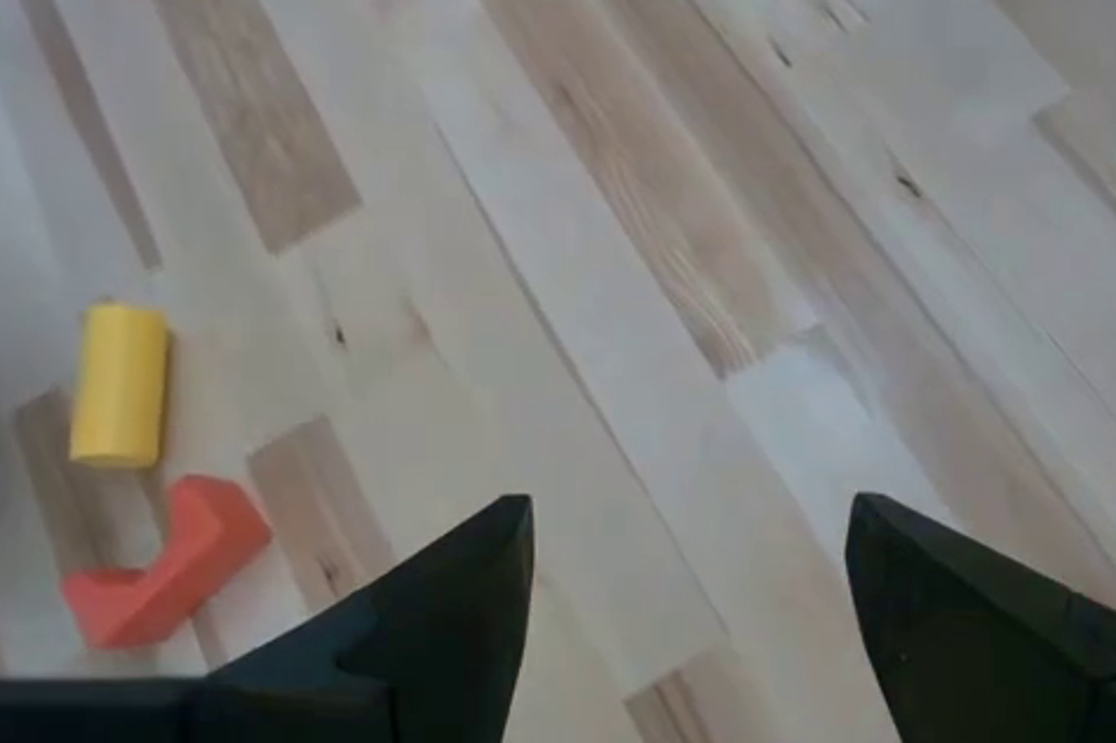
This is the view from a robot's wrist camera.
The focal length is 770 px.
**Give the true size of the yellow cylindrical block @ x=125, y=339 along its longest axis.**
6.1 centimeters

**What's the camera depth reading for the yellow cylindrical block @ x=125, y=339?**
29.5 centimeters

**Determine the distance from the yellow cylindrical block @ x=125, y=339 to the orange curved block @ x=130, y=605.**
10.3 centimeters

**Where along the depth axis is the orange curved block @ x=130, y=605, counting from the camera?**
26.2 centimeters

